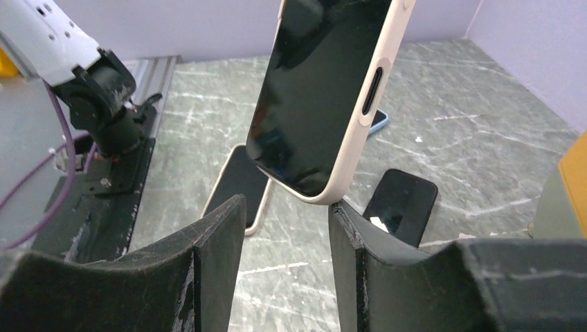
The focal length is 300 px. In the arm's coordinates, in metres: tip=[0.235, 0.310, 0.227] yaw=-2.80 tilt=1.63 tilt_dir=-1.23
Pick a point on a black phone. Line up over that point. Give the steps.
Black phone: at (398, 210)
Spot straight below the gripper: (287, 202)
Offset right in the picture ≈ 0.133 m
Offset up in the picture ≈ 0.135 m (as if seen from straight overhead; perspective puts the point's pixel below the landing spot)
Picture right, in the arm's axes = (cos(yaw), sin(yaw)) = (cos(-2.80), sin(-2.80)) = (-0.942, -0.335)
Picture up, in the arm's axes = (-sin(yaw), cos(yaw)) = (0.335, -0.942)
Move = offset right · picture right + offset up · picture up = 0.133 · (-0.942, -0.335) + 0.135 · (0.335, -0.942) = (-0.080, -0.172) m
Goal = tip + move = (0.235, 0.310) + (-0.080, -0.172) = (0.155, 0.138) m
Distance to move = √((-0.080)² + (-0.172)²) = 0.190 m
Lined up to begin with (within 0.02 m)? 0.190 ≥ 0.02, so no
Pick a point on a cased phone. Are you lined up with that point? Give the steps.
Cased phone: at (339, 36)
Spot straight below the gripper: (287, 202)
Offset right in the picture ≈ 0.024 m
Offset up in the picture ≈ 0.037 m
Picture right, in the arm's axes = (cos(yaw), sin(yaw)) = (cos(-2.80), sin(-2.80)) = (-0.942, -0.335)
Picture up, in the arm's axes = (-sin(yaw), cos(yaw)) = (0.335, -0.942)
Move = offset right · picture right + offset up · picture up = 0.024 · (-0.942, -0.335) + 0.037 · (0.335, -0.942) = (-0.010, -0.043) m
Goal = tip + move = (0.235, 0.310) + (-0.010, -0.043) = (0.225, 0.267) m
Distance to move = √((-0.010)² + (-0.043)²) = 0.044 m
Lined up (within 0.02 m)? 0.044 ≥ 0.02, so no
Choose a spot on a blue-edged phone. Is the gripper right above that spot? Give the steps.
Blue-edged phone: at (384, 117)
Spot straight below the gripper: (287, 202)
Offset right in the picture ≈ 0.150 m
Offset up in the picture ≈ 0.322 m
Picture right, in the arm's axes = (cos(yaw), sin(yaw)) = (cos(-2.80), sin(-2.80)) = (-0.942, -0.335)
Picture up, in the arm's axes = (-sin(yaw), cos(yaw)) = (0.335, -0.942)
Move = offset right · picture right + offset up · picture up = 0.150 · (-0.942, -0.335) + 0.322 · (0.335, -0.942) = (-0.033, -0.354) m
Goal = tip + move = (0.235, 0.310) + (-0.033, -0.354) = (0.202, -0.044) m
Distance to move = √((-0.033)² + (-0.354)²) = 0.356 m
Lined up (within 0.02 m)? 0.356 ≥ 0.02, so no
